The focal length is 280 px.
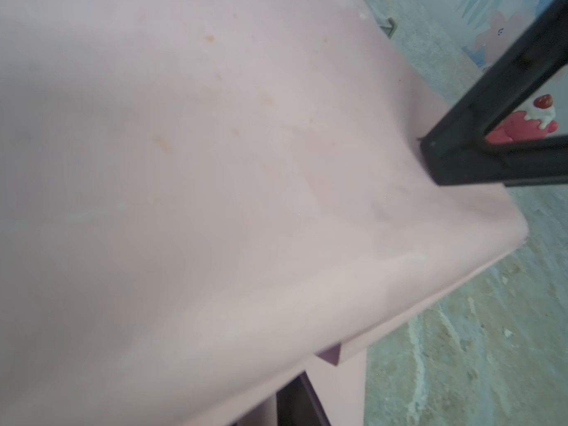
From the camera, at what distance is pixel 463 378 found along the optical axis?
16.4 cm

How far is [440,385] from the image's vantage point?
0.155m

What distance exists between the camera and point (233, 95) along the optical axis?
0.054m

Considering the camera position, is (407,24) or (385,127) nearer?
(385,127)

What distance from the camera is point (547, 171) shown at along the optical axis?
72mm

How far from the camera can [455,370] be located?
6.44 inches

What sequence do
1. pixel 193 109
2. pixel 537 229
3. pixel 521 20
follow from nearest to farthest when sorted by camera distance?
1. pixel 193 109
2. pixel 537 229
3. pixel 521 20

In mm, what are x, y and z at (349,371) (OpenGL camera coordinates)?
(29, -66, -129)

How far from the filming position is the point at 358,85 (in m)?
0.083

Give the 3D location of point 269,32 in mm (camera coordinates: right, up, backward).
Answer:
(-4, 44, -71)

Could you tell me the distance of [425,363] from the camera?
15.7cm

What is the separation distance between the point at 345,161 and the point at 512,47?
51mm

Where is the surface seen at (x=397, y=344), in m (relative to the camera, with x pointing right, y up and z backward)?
(0.059, -0.065, -0.154)

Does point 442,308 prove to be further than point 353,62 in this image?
Yes

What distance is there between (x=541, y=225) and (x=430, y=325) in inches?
8.41

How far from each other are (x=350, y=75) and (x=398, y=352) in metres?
0.132

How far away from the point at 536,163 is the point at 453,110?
0.022m

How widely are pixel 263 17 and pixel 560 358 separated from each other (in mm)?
277

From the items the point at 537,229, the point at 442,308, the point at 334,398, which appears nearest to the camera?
the point at 334,398

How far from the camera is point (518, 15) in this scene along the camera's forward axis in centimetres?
47.3

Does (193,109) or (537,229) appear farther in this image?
(537,229)

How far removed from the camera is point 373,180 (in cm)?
6.6

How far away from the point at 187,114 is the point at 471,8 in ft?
2.164
